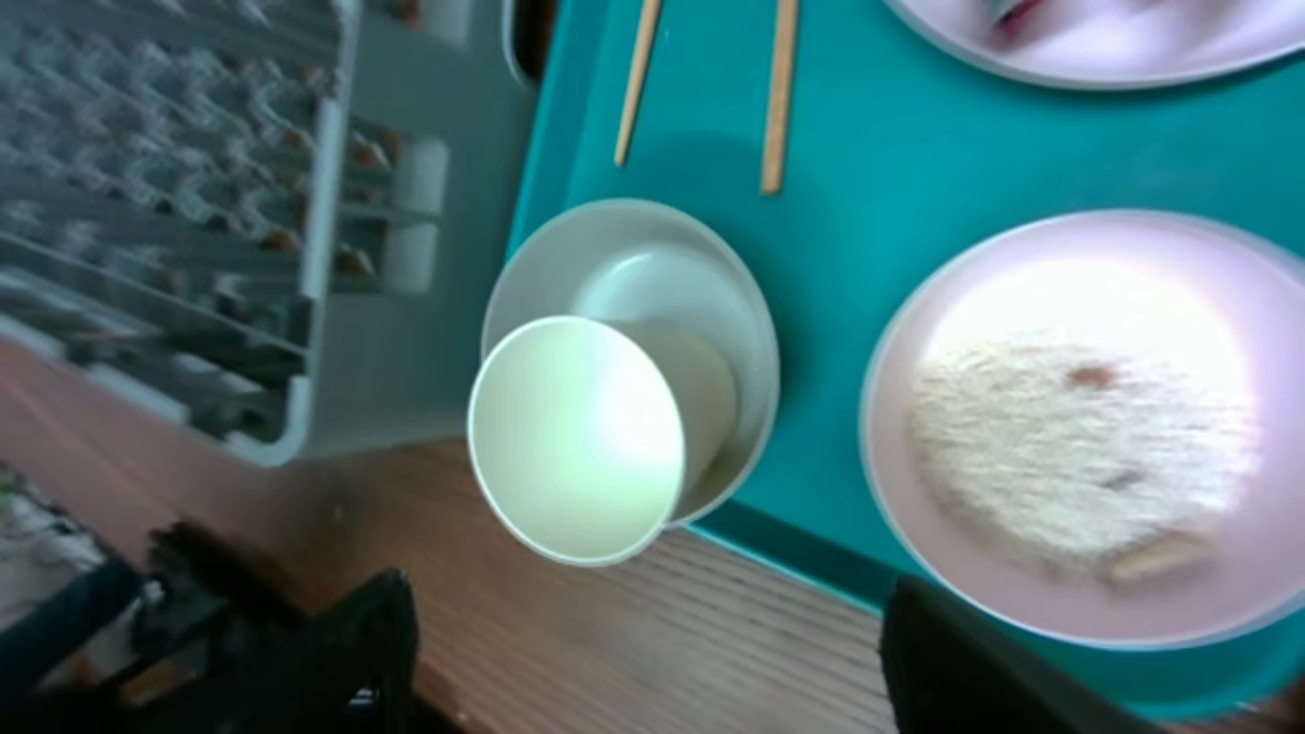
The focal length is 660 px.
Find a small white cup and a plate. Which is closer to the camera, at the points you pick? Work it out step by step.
Small white cup: pixel (604, 400), depth ≈ 21.9 cm
Plate: pixel (1189, 610), depth ≈ 18.0 cm
Compare the depths: 18.0 < 21.9
Closer to the camera: plate
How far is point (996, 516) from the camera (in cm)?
21.1
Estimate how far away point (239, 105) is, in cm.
36.0
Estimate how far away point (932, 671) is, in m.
0.078
